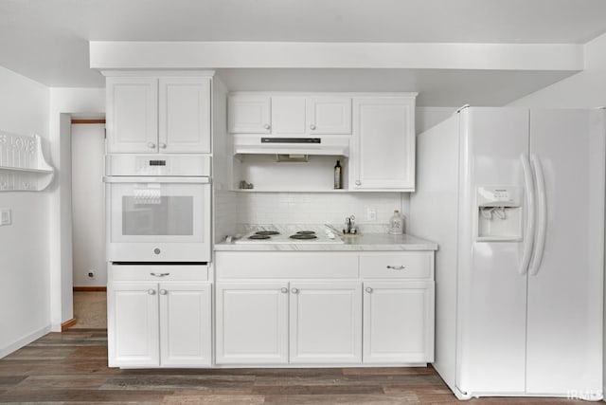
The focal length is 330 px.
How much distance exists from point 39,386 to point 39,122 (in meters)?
2.25

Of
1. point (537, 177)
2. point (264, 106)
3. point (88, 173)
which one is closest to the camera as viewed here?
point (537, 177)

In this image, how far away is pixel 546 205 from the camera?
81.5 inches

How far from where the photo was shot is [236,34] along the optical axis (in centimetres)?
222

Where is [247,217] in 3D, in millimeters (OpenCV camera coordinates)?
(-534, 146, 3164)

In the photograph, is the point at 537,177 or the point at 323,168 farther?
the point at 323,168

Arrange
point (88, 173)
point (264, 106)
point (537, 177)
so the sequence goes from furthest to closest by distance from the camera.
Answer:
1. point (88, 173)
2. point (264, 106)
3. point (537, 177)

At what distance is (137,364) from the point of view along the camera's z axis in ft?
7.86

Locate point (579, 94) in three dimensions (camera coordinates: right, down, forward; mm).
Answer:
(2028, -793, 2412)

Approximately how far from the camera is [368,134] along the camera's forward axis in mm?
2834

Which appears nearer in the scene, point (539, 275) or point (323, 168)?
point (539, 275)

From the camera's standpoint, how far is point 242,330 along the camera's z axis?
243 cm

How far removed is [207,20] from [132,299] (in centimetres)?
198

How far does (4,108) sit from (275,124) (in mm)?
2260

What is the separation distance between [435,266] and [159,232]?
6.78 feet

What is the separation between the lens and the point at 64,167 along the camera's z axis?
3.25 m

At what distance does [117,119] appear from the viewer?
2383 mm

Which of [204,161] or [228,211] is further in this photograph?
[228,211]

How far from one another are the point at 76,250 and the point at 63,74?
8.77ft

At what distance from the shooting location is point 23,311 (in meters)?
2.92

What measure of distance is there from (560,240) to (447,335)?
37.4 inches

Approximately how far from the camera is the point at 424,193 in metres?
2.76

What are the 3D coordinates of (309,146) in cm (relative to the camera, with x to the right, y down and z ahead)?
(5, -47, 274)
